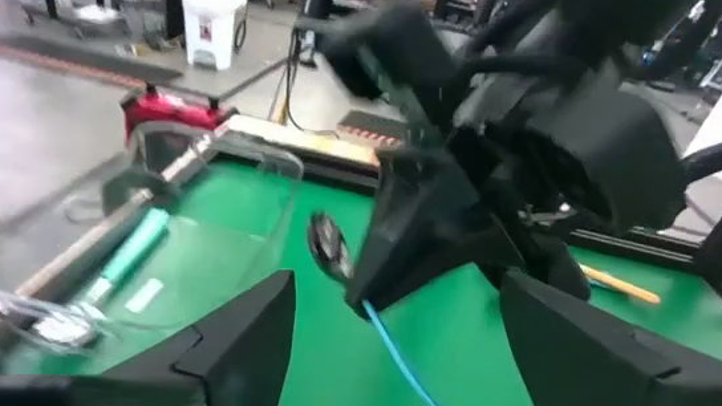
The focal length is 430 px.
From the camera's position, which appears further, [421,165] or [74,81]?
[74,81]

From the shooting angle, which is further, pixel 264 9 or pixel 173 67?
pixel 264 9

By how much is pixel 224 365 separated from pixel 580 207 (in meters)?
0.18

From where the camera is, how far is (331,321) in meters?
0.40

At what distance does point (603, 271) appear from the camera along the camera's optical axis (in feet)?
1.86

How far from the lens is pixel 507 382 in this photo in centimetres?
37.5

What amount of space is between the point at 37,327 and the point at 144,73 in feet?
11.11

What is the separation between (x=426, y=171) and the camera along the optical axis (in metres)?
0.19

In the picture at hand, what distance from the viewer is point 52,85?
273.5cm

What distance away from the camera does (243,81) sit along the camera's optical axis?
3481mm

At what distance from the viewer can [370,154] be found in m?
0.72

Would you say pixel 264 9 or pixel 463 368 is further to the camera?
pixel 264 9

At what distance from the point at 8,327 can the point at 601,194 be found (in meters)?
0.39

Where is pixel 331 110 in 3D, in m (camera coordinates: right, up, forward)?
(-0.232, 0.710, 3.339)

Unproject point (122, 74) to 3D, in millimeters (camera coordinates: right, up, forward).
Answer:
(-1720, 923, 3099)

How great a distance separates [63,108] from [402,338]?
2853 mm

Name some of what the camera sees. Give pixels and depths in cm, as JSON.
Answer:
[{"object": "dark-bowled spoon", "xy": [328, 244], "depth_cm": 23.8}]

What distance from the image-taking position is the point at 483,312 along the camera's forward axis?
1.477 ft
